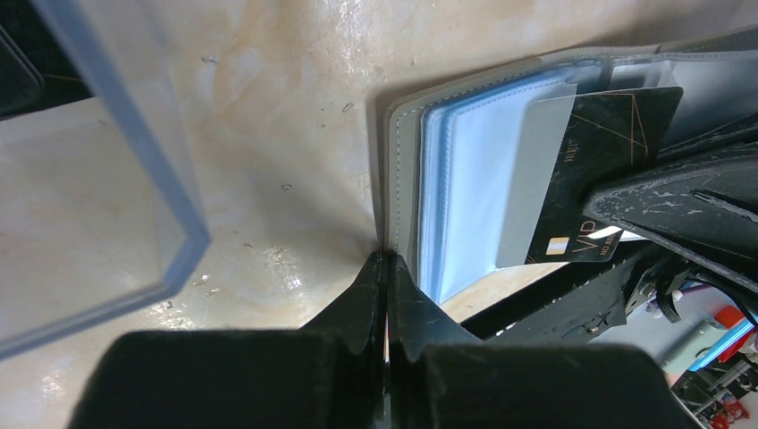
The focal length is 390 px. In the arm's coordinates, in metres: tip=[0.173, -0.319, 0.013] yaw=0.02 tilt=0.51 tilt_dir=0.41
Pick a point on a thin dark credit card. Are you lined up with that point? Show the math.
Thin dark credit card: at (619, 121)
Spot straight below the gripper: (381, 259)
Error right in the picture: about 0.083 m
Error up in the picture: about 0.050 m
Picture right, in the arm's axes = (cos(yaw), sin(yaw)) = (cos(0.02), sin(0.02)) = (1.000, 0.020)
Picture up, in the arm's axes = (-sin(yaw), cos(yaw)) = (-0.020, 1.000)
Move = error right * picture right + error up * picture up = 0.083 * (1.000, 0.020) + 0.050 * (-0.020, 1.000) = (0.082, 0.052) m
Goal = tip + move = (0.173, -0.319) + (0.082, 0.052) = (0.255, -0.267) m
Length of the move = sqrt(0.082^2 + 0.052^2) = 0.097 m
Lined up (within 0.02 m)? 0.097 >= 0.02, so no
